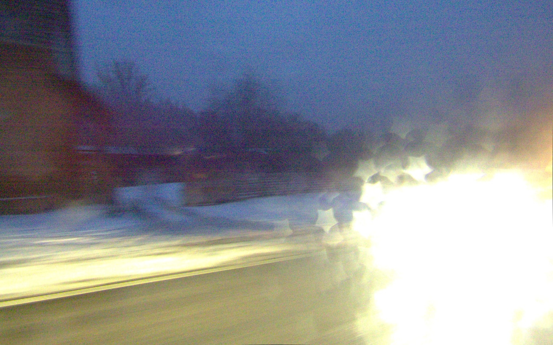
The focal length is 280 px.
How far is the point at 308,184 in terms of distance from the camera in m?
19.3

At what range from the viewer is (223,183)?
16.2 metres

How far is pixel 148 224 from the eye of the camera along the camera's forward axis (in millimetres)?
7669

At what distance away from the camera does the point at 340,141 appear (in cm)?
2696

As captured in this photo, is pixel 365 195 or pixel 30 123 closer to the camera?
pixel 30 123

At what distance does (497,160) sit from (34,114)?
2900 cm

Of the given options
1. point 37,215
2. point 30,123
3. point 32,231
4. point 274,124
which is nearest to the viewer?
point 32,231

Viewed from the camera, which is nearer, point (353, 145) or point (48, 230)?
point (48, 230)

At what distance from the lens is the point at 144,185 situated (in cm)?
3576

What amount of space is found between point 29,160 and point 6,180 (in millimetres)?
902

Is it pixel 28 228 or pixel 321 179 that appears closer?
pixel 28 228

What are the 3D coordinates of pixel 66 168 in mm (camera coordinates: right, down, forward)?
(-9606, -283, 12846)

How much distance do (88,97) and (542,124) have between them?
26393 millimetres

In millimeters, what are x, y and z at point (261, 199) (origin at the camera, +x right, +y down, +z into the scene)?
(-853, 1209, 14429)

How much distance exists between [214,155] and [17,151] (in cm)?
1749

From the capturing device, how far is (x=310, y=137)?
150 ft

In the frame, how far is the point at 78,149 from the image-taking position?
59.0ft

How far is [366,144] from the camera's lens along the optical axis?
26.1 metres

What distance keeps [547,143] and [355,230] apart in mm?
20594

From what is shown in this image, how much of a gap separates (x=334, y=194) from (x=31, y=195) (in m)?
12.7

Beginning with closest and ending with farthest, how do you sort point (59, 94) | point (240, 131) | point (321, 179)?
point (59, 94) → point (321, 179) → point (240, 131)

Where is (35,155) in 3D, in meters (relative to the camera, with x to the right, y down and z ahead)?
(-8.55, -0.66, 9.97)

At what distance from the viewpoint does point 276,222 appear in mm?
7846
